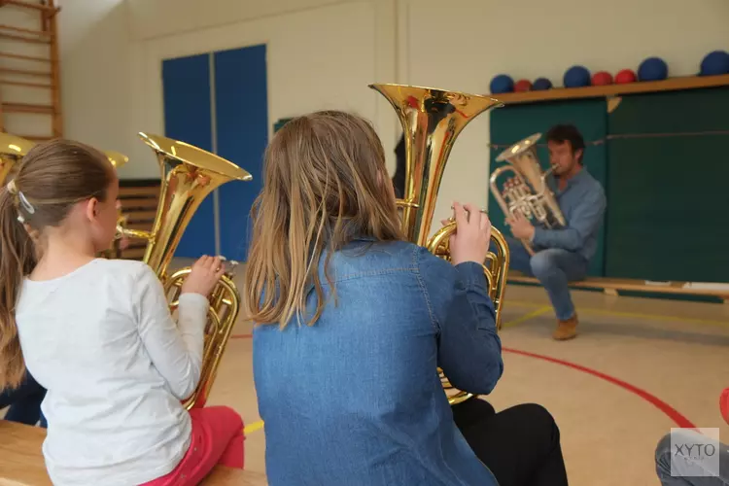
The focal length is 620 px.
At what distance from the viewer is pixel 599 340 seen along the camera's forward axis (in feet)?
13.2

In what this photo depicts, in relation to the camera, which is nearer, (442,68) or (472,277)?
(472,277)

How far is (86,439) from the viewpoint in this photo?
4.50 ft

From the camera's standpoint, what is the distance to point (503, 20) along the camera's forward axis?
596 cm

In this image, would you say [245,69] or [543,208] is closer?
[543,208]

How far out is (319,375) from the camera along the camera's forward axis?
1.05 meters

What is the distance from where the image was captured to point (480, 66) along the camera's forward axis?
20.2ft

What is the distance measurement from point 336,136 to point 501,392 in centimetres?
231

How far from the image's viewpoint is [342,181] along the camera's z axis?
1.13m

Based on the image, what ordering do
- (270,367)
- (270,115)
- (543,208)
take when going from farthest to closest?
1. (270,115)
2. (543,208)
3. (270,367)

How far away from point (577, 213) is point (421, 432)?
356 centimetres

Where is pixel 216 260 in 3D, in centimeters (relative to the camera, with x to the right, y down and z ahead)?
(-42, 5, 177)

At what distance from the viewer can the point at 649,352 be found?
12.3 feet

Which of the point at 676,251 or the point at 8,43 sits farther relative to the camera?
the point at 8,43

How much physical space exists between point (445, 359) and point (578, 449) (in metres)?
1.62

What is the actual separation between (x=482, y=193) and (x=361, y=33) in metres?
2.24

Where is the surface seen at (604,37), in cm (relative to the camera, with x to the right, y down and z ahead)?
(209, -180, 545)

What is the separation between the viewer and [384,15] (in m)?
6.61

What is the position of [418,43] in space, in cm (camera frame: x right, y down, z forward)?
(56, -209, 651)

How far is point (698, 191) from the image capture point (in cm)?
513

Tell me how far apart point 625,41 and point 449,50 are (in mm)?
1708

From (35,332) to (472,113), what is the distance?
1.26 meters

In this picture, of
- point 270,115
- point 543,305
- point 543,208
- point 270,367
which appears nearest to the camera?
point 270,367
